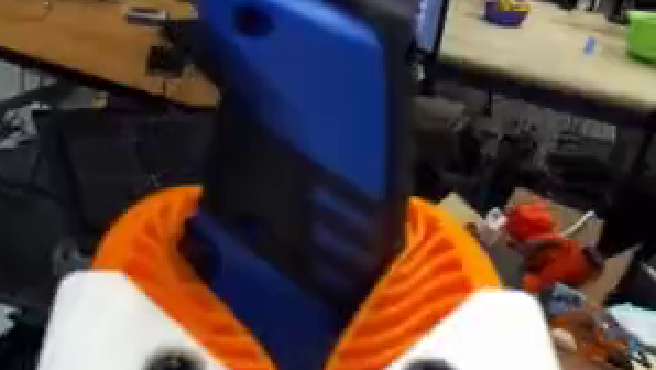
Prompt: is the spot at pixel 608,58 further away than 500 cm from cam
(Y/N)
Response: N

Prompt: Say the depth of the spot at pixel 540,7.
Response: 274 cm

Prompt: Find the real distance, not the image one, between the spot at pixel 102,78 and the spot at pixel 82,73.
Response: 4 cm

